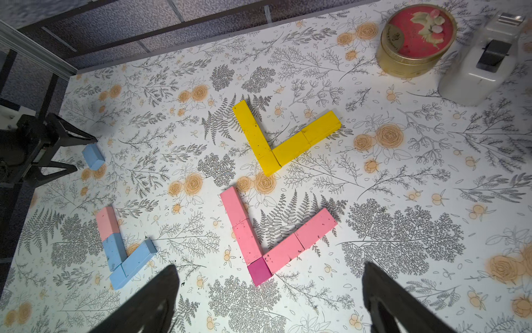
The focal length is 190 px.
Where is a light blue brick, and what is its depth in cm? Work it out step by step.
Position in the image: (113, 244)
Edge pixels: (110, 234), (119, 265)
Apparent size = √((119 − 110)² + (265 − 234)²) = 32 px
Physical size ≈ 6.0 cm
Distance = focal length × physical size / apparent size = 190 × 6.0 / 32 = 35.6 cm
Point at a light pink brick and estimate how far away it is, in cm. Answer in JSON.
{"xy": [246, 237], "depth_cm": 30.6}
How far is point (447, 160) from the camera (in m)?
0.28
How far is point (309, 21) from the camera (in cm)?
40.1
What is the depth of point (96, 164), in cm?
43.7
